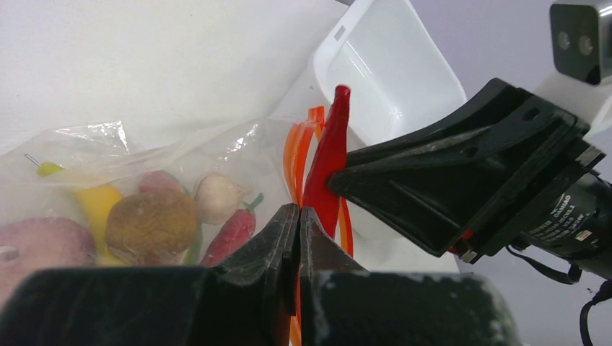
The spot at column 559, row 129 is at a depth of 14.7 centimeters.
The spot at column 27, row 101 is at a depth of 26.6 centimeters.
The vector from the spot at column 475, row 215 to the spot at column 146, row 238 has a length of 24.3 centimeters.
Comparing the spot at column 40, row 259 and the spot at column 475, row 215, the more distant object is the spot at column 40, row 259.
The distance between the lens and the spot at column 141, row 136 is 32.4 centimeters.
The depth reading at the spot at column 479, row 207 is 17.4 centimeters.
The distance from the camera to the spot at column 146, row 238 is 25.6 centimeters.
